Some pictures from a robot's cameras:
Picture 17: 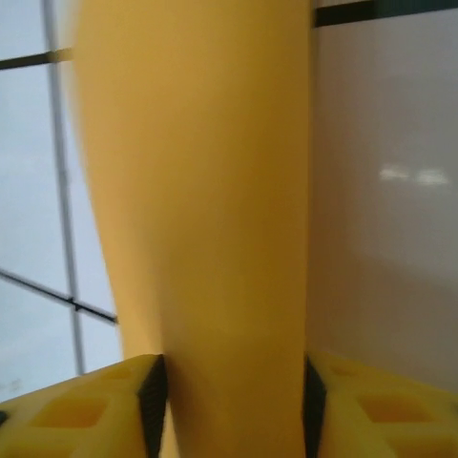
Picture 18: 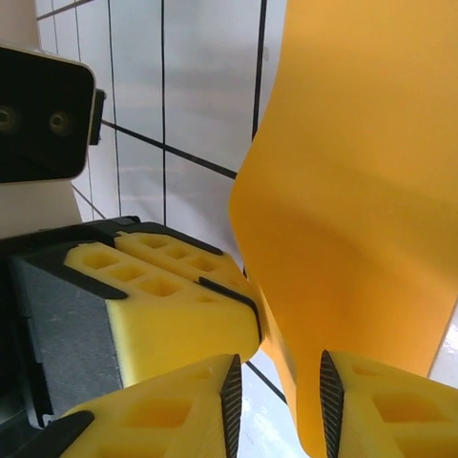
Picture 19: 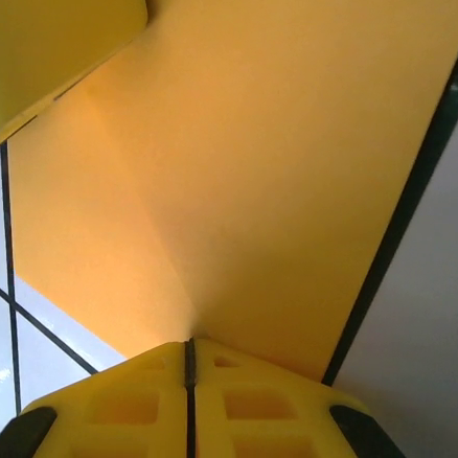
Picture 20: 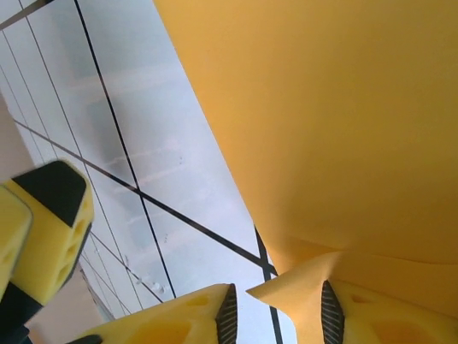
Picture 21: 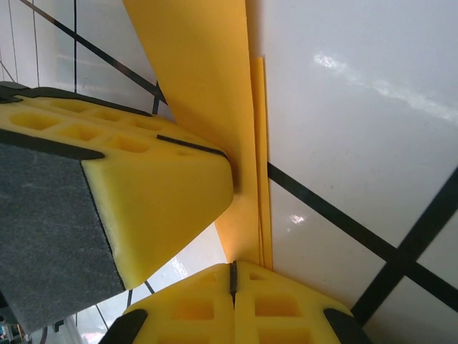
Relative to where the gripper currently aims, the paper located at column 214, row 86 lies 6 mm left and 58 mm up.
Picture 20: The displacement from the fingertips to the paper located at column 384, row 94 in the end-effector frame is 18 mm right, 58 mm up and 8 mm back.
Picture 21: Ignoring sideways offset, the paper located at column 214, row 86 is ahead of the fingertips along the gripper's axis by 20 mm.
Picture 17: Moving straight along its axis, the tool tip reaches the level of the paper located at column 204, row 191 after 23 mm.
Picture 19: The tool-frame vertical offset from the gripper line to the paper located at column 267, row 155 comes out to 50 mm up.
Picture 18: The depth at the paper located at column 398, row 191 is 119 mm.
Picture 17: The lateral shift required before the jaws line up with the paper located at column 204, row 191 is 7 mm left.
